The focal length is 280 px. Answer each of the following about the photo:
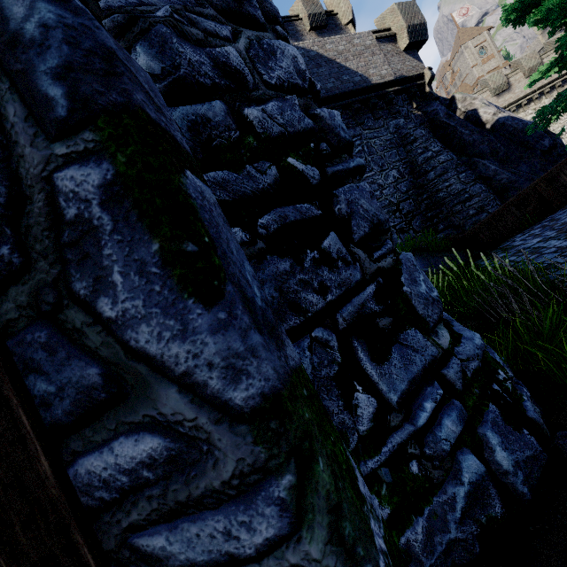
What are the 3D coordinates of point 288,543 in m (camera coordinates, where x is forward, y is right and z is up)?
(0.67, 0.01, -0.61)

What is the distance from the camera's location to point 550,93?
2628cm

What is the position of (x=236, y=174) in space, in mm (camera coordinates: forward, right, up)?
(1589, -261, 613)

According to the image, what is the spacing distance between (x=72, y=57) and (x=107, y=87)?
10 cm

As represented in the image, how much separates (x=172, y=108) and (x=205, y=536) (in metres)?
1.74

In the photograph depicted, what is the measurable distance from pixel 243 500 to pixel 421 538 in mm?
1291

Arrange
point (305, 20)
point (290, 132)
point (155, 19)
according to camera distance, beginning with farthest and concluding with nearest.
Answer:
point (305, 20)
point (290, 132)
point (155, 19)

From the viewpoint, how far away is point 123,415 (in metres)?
0.71

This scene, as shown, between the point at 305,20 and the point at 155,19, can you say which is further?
the point at 305,20

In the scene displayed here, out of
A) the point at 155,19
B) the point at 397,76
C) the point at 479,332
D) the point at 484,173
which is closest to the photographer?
the point at 155,19

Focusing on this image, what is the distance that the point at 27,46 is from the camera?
70 cm

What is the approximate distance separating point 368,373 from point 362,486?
26.6 inches

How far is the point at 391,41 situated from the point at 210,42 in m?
16.0

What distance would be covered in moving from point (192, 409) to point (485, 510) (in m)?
1.82

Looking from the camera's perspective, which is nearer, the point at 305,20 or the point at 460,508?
the point at 460,508

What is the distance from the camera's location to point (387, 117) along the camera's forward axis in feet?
42.2

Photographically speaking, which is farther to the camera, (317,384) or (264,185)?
(264,185)

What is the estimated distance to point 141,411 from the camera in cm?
70

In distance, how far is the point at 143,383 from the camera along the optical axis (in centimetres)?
69

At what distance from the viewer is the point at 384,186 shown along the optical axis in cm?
1212

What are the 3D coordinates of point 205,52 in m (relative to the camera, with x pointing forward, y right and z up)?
(1.61, -0.44, 1.31)

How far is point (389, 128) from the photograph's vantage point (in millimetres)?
12758

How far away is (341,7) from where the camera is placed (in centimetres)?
1794
